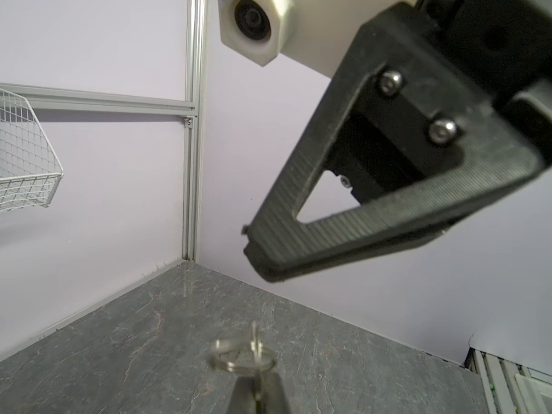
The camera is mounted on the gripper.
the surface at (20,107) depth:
43.2 cm
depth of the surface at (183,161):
82.8 cm
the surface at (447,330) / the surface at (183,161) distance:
73.5 cm
